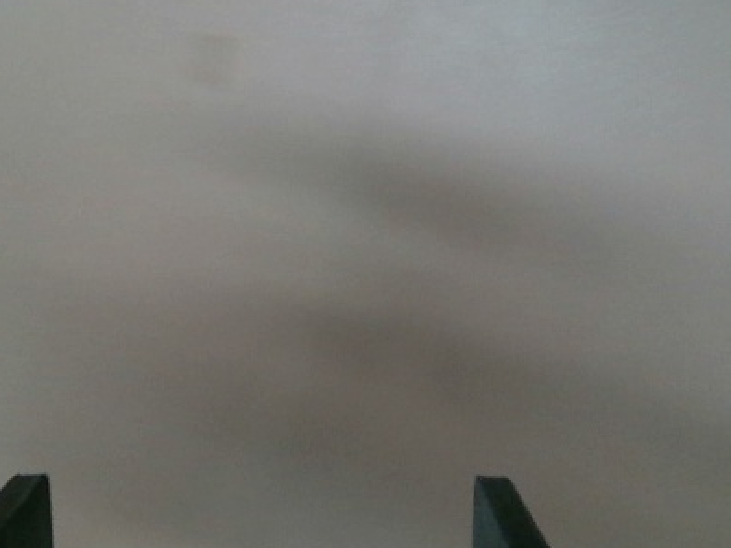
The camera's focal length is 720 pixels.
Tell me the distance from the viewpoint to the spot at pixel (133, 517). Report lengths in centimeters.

About 48.1 cm.

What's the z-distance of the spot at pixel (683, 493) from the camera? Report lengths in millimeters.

About 426 mm.

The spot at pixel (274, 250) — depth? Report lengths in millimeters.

About 415 mm.

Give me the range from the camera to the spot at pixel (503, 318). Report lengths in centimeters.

About 41.0 cm.

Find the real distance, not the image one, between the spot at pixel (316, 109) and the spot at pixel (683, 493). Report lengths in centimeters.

About 29.9 cm.

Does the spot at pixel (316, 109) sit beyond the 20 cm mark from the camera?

Yes.

